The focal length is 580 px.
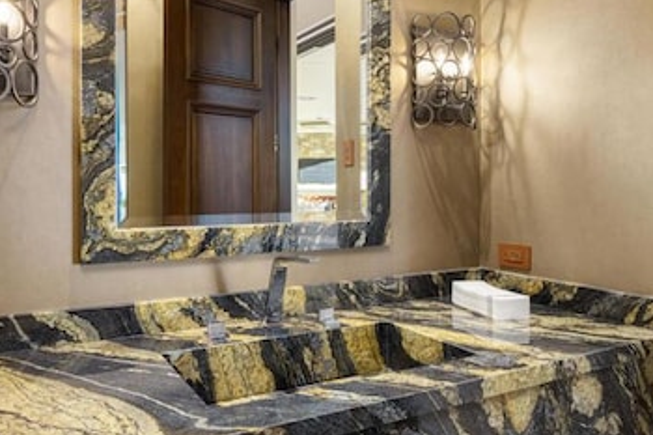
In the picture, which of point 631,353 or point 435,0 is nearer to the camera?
point 631,353

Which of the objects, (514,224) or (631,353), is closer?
(631,353)

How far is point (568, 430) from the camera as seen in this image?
1334 millimetres

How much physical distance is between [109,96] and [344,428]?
93cm

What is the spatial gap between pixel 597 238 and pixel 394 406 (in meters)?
0.97

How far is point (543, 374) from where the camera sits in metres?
1.26

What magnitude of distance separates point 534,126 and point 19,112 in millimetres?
1496

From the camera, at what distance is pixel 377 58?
1799 mm

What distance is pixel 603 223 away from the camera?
66.8 inches

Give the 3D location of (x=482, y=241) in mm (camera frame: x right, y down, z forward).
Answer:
(542, 81, 2069)

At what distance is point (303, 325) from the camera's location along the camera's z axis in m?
1.55

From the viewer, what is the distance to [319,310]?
66.5 inches

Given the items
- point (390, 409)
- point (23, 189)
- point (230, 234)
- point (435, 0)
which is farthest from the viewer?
point (435, 0)

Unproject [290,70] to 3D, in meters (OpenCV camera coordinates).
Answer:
(-0.11, -0.44, 1.67)

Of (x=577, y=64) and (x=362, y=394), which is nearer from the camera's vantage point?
(x=362, y=394)

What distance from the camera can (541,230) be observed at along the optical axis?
6.12 feet

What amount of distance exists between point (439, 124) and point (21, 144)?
127 cm

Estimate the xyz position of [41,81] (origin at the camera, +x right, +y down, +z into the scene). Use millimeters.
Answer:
(-664, -318, 1291)

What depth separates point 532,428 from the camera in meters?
1.27

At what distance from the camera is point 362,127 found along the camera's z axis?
1.80 meters

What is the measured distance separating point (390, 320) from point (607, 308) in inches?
24.2

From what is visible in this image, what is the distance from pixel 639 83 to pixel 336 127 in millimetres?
836

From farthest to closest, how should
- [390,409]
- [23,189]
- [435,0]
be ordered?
1. [435,0]
2. [23,189]
3. [390,409]
